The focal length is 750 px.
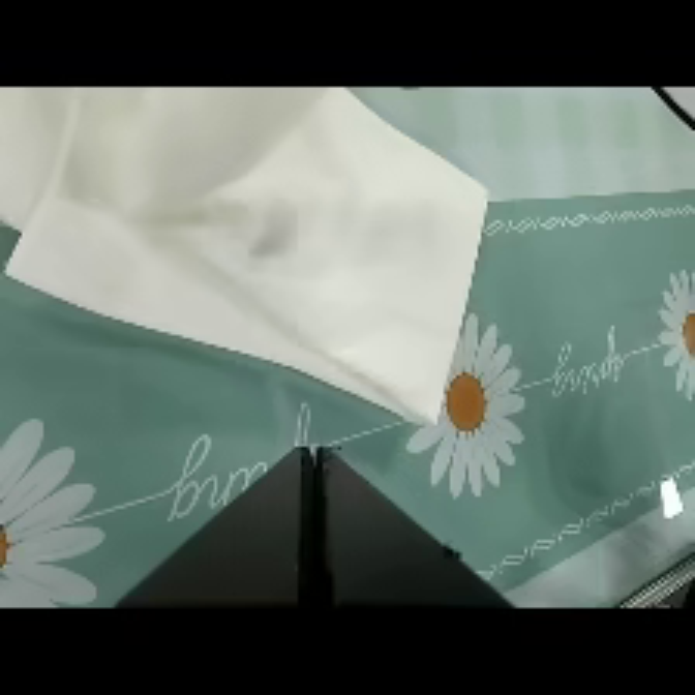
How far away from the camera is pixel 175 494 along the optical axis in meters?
0.36

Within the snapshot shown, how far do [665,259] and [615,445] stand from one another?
18.4cm

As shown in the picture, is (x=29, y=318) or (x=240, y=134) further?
(x=240, y=134)

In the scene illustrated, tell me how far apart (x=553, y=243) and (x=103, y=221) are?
34.9 centimetres

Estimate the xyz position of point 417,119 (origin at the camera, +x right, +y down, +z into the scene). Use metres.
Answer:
(0.060, -0.155, 0.481)

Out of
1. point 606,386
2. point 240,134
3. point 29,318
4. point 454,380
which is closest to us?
point 29,318

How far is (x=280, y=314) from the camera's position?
40.8cm

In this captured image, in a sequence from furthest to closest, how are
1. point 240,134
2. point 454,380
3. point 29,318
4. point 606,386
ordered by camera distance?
point 606,386 → point 454,380 → point 240,134 → point 29,318

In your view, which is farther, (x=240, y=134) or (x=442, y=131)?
(x=442, y=131)

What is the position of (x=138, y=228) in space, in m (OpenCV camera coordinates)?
(-0.090, -0.064, 0.361)

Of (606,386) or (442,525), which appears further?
(606,386)

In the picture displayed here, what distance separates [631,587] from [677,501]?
101 mm

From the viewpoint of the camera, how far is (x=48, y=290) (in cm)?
33.4

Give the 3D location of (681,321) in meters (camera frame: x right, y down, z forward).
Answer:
(0.321, -0.035, 0.669)

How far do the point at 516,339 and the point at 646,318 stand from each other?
17.7cm

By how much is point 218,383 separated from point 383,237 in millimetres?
146

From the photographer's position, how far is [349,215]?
44.2cm

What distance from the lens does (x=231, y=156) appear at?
39.5 cm

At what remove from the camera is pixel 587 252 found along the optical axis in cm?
58.8

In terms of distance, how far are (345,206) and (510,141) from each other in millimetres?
169

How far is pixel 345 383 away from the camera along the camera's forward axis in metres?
0.43

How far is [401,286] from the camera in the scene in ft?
1.52

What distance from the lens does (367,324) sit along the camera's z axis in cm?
44.6
